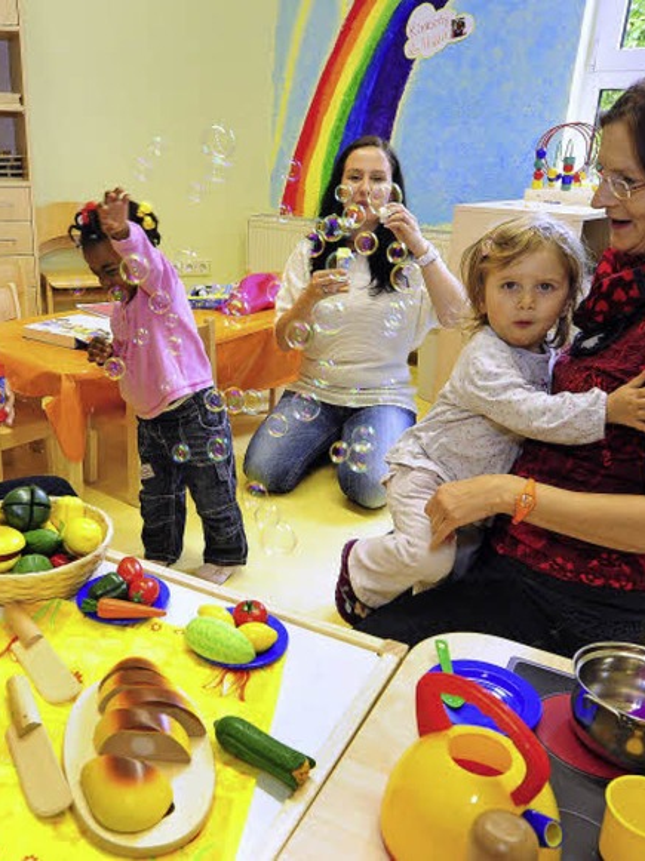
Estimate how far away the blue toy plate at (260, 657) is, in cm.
94.5
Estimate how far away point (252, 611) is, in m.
0.987
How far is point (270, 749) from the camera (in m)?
0.760
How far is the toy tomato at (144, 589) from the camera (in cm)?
103.9
